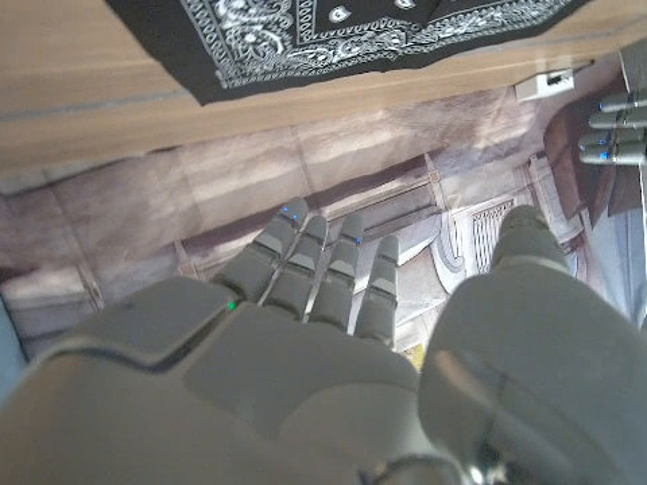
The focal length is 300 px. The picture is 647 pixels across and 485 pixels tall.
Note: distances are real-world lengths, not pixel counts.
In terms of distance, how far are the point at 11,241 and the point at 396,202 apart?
0.76 meters

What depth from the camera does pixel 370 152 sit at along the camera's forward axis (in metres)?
0.73

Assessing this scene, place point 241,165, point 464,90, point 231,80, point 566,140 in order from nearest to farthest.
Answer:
point 231,80 → point 241,165 → point 464,90 → point 566,140

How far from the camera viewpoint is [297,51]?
345 mm

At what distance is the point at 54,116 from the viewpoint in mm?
379

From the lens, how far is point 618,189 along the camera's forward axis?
36.63 inches

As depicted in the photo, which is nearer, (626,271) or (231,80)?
(231,80)

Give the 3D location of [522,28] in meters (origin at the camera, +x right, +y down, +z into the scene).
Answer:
(0.301, -0.298, 0.436)

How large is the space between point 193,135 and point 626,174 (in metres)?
1.30

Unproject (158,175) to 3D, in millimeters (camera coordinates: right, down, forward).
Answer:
(-325, -122, 631)

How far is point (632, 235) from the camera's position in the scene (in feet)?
3.13

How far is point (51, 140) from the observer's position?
452mm

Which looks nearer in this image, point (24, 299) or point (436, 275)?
point (24, 299)

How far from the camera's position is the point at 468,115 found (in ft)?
2.58

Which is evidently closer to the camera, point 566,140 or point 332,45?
point 332,45

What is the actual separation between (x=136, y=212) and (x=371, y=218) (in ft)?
1.62

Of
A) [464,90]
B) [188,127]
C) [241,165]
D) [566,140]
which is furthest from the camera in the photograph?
[566,140]

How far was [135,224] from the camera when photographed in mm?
632

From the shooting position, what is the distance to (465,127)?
30.76 inches

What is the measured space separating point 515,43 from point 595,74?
694 millimetres

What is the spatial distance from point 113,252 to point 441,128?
0.79 meters

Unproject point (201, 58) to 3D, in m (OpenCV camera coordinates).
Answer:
(-0.121, -0.170, 0.318)

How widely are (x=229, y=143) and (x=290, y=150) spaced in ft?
0.41
